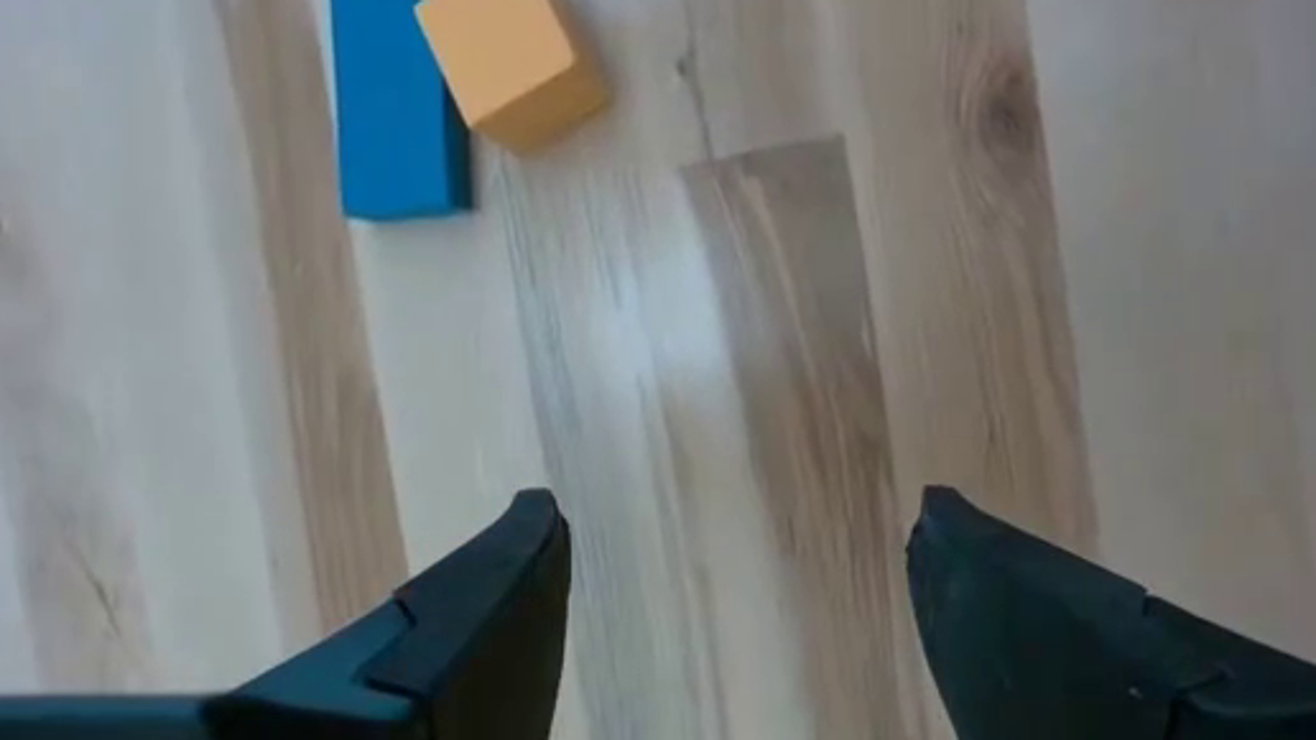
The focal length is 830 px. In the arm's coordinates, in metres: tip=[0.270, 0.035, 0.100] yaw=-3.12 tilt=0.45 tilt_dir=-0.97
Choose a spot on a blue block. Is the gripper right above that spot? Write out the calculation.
Blue block: pixel (396, 88)
Where the gripper would land: (801, 477)
Gap right in the picture: about -0.093 m
Gap up in the picture: about 0.095 m
Picture right, in the arm's axes = (cos(yaw), sin(yaw)) = (cos(-3.12), sin(-3.12)) = (-1.000, -0.022)
Picture up, in the arm's axes = (-sin(yaw), cos(yaw)) = (0.022, -1.000)
Move = gap right * picture right + gap up * picture up = -0.093 * (-1.000, -0.022) + 0.095 * (0.022, -1.000) = (0.095, -0.093) m
New position = tip + move = (0.270, 0.035) + (0.095, -0.093) = (0.365, -0.058) m
Distance to move = sqrt(0.095^2 + (-0.093)^2) = 0.133 m
Lined up (within 0.02 m)? 0.133 >= 0.02, so no
